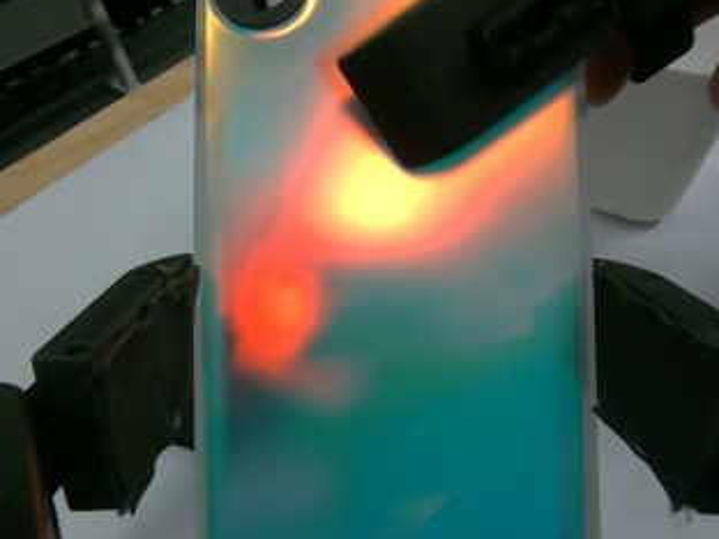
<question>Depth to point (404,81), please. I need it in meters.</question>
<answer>0.077</answer>
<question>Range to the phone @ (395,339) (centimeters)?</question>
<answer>8.9</answer>
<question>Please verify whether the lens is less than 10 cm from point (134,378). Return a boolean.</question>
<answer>true</answer>
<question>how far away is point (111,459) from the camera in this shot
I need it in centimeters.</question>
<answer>6.6</answer>
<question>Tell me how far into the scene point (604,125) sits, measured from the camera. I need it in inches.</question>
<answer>9.8</answer>
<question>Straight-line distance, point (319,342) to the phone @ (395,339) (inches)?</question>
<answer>0.5</answer>
